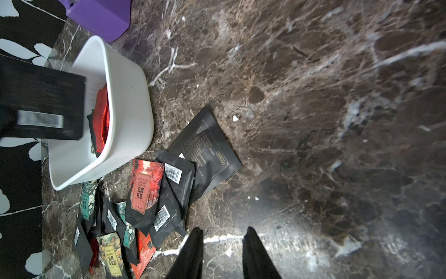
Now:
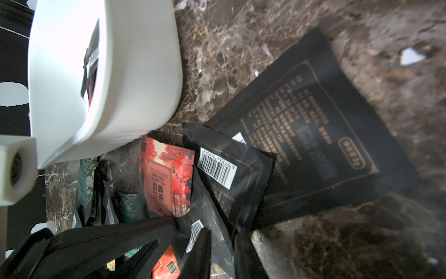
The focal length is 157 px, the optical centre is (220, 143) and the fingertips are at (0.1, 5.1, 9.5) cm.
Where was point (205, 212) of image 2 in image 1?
[168, 199]
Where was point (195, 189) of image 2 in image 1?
[163, 186]
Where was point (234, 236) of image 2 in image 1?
[182, 209]
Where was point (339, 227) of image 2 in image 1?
[223, 192]
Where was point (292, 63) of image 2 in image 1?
[199, 119]
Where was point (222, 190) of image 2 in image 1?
[175, 185]
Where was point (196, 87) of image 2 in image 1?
[161, 129]
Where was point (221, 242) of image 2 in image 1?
[176, 215]
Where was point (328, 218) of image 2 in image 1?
[219, 189]
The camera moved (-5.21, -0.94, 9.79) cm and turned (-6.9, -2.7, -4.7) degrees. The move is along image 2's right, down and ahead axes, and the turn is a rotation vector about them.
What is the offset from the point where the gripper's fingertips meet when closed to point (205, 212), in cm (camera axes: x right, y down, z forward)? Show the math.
Match in image 1: (168, 199)
Lens distortion: small
Corrected for the turn = (168, 199) rotated by (6.9, 2.7, 4.7) degrees = (174, 174)
Disparity in y = 174 - 212 = -38 px
Pixels from centre = 174 - 143 = 31 px
Depth = (focal length × move down - pixels from centre × move ahead) / disparity = (157 × (-0.94) - 31 × 9.79) / (-38) = (-147.58 - 303.49) / (-38) = -451.07 / (-38) = 11.9 cm
Right of the camera ≈ -1.1 cm
Down from the camera ≈ 4.9 cm
Offset = (right, down, depth) - fingertips = (-1.1, 4.9, 11.9) - (0.1, 5.1, 9.5) = (-1.2, -0.2, 2.4) cm
Between the fingers? no
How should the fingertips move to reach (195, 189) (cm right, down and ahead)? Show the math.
Match in image 1: (163, 186)
Lens distortion: small
Corrected for the turn = (163, 186) rotated by (6.9, 2.7, 4.7) degrees = (170, 161)
Disparity in y = 161 - 189 = -28 px
Pixels from centre = 161 - 143 = 18 px
Depth = (focal length × move down - pixels from centre × move ahead) / disparity = (157 × (-0.94) - 18 × 9.79) / (-28) = (-147.58 - 176.22) / (-28) = -323.8 / (-28) = 11.6 cm
Right of the camera ≈ -1.8 cm
Down from the camera ≈ 3.2 cm
Offset = (right, down, depth) - fingertips = (-1.8, 3.2, 11.6) - (0.1, 5.1, 9.5) = (-1.9, -1.9, 2.1) cm
Between the fingers? no
